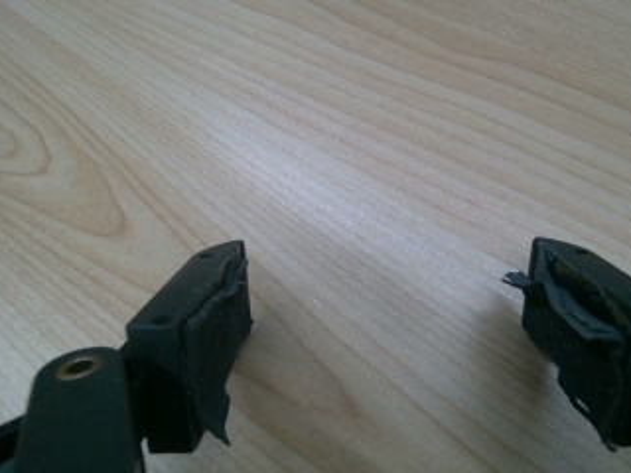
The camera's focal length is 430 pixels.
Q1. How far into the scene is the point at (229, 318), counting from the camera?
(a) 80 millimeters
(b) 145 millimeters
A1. (a) 80 millimeters

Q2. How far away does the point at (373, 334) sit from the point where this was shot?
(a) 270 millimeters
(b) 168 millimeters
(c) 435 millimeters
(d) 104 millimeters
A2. (d) 104 millimeters

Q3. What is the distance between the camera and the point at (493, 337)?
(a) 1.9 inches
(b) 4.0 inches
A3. (b) 4.0 inches

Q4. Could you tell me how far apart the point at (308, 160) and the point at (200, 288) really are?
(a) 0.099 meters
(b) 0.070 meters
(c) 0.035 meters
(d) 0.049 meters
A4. (b) 0.070 meters

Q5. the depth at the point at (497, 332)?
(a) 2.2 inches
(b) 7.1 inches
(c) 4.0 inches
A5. (c) 4.0 inches

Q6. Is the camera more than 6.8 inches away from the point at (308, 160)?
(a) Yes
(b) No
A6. (b) No

